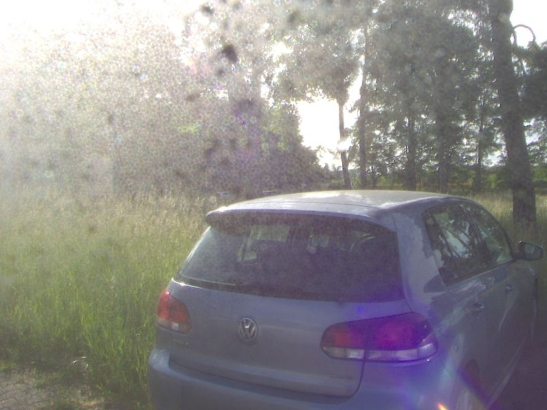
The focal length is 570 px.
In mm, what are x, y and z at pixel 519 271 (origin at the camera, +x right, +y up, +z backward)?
(1841, -477, -4189)

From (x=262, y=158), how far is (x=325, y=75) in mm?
3874

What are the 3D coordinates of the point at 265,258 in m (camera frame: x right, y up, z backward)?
(-0.04, -0.27, -2.99)

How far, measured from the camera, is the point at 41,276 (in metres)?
5.45

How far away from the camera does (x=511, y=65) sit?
11754 mm

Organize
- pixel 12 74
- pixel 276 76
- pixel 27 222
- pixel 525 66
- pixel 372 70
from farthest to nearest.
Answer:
pixel 276 76 → pixel 12 74 → pixel 525 66 → pixel 372 70 → pixel 27 222

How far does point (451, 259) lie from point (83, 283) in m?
4.05

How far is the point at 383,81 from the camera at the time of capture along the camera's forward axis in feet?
173

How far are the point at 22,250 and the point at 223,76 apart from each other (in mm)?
14936

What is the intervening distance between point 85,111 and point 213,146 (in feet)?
25.6

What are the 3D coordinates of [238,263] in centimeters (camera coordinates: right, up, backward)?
(-19, -31, -317)

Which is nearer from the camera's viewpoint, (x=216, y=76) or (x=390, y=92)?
(x=216, y=76)

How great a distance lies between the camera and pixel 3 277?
593 cm

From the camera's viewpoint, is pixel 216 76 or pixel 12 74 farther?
pixel 216 76

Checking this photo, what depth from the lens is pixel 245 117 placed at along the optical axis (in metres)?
21.5

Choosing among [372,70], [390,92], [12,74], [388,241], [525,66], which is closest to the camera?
[388,241]

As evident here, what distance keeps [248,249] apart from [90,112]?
2705 centimetres

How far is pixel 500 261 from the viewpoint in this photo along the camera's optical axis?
403cm

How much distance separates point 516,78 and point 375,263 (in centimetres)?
851

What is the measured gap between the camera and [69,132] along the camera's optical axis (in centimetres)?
2843

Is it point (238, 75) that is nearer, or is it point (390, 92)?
point (238, 75)

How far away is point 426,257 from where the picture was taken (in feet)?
9.08

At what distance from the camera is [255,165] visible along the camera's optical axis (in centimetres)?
2186
